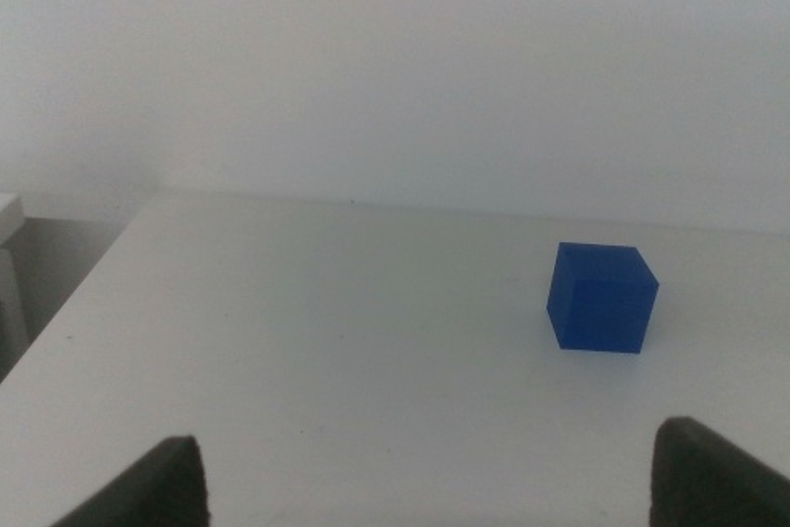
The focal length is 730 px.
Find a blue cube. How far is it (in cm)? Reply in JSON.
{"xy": [603, 282], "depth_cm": 43.7}
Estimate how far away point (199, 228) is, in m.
0.60
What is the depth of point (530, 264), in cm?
57.3
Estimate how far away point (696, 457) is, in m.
0.10
